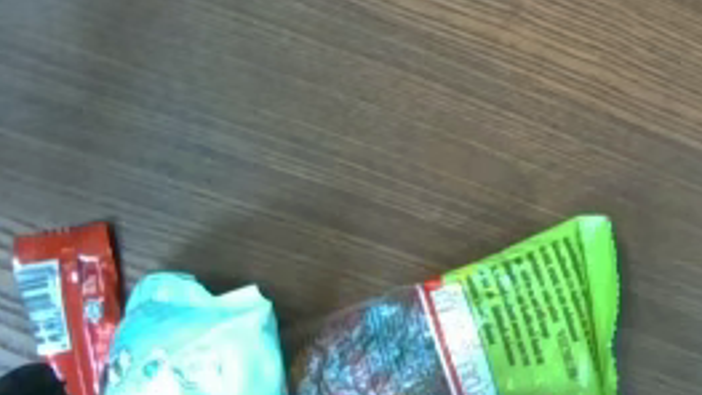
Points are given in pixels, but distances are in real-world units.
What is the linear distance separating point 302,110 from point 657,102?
0.141 m

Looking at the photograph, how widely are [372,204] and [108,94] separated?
4.12 inches

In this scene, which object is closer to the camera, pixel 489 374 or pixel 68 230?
pixel 489 374

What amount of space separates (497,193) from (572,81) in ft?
0.176

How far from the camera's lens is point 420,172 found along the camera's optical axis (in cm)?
33.8

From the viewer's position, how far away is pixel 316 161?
1.110ft

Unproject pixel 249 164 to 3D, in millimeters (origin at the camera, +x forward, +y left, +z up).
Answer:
(338, 36, 13)

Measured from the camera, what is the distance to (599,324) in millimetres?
313

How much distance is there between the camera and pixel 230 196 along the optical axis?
1.114 ft

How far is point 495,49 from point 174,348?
0.157 m

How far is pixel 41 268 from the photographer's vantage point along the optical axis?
0.339 meters

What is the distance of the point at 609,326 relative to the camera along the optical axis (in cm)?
31.2

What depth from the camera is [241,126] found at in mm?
337

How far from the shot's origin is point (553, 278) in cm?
31.5

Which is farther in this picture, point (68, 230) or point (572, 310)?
point (68, 230)

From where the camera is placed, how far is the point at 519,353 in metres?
0.315

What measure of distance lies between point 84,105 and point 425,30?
0.128m

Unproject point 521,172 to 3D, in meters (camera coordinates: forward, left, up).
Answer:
(0.338, -0.068, 0.010)

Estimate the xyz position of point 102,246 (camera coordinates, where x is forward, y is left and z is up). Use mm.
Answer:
(339, 88, -17)

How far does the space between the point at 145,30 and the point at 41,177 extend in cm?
6.5
